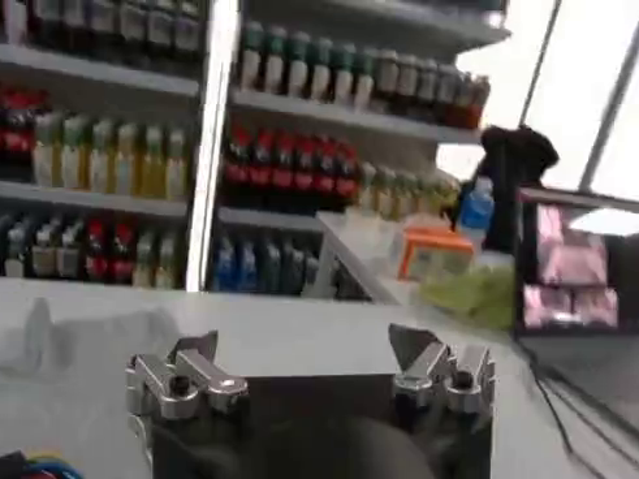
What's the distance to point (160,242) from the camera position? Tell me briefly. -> In camera coordinates, point (160,242) has a depth of 1395 mm.
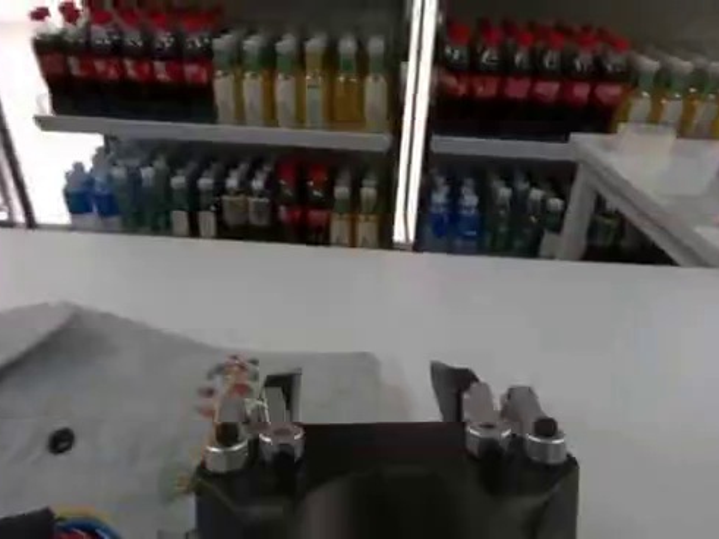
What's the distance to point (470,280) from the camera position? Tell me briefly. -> In camera coordinates, point (470,280) has a depth of 453 mm.
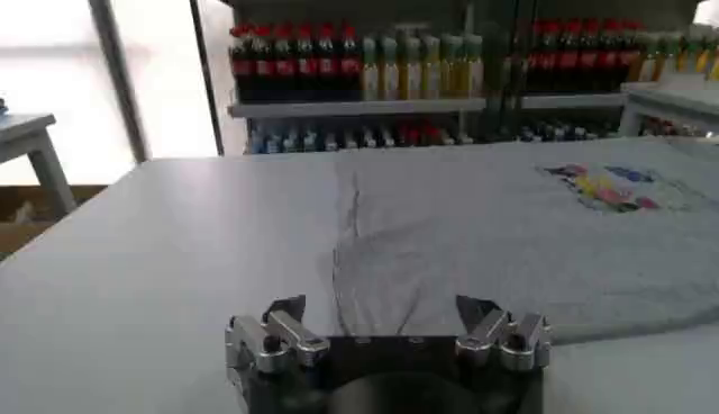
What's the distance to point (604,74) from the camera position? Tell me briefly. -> In camera coordinates, point (604,74) has a depth of 1307 mm.
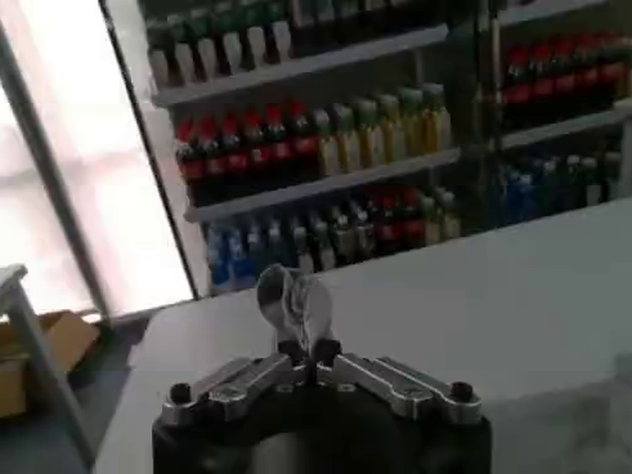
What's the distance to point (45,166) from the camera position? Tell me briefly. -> In camera coordinates, point (45,166) has a depth of 1800 mm.
